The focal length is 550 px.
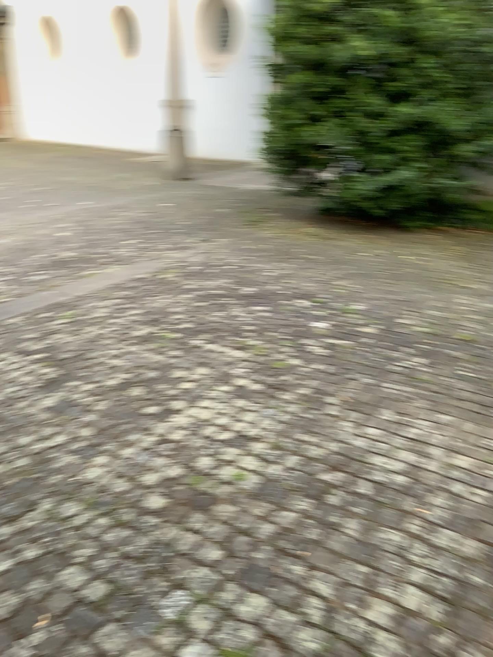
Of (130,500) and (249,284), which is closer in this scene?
(130,500)

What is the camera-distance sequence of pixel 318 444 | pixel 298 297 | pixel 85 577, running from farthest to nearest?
pixel 298 297, pixel 318 444, pixel 85 577

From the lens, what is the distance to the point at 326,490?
222 centimetres

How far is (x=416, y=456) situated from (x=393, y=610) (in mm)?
862

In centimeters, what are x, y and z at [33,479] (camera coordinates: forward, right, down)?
(231, -91, 65)

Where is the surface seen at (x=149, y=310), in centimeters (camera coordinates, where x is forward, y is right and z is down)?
(422, -76, -12)

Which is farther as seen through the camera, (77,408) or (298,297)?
(298,297)

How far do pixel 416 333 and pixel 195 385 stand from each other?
1.64 m

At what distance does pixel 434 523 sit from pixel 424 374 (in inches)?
50.9

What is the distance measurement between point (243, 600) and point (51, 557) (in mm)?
705

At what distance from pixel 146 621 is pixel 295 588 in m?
0.48

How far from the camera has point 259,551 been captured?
1917mm

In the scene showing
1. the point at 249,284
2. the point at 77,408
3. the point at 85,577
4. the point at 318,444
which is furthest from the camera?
the point at 249,284

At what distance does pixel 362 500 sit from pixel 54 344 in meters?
2.37

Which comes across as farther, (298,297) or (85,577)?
(298,297)

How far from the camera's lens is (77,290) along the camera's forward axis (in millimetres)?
4691

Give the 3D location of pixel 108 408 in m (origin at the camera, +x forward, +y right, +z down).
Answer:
(2.87, -0.73, 0.43)

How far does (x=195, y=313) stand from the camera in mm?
4180

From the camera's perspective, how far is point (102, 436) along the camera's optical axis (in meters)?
2.62

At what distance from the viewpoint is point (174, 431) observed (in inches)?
105

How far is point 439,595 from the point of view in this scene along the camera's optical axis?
1.73 meters

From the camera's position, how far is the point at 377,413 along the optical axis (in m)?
2.78

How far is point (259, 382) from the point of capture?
3.12 m
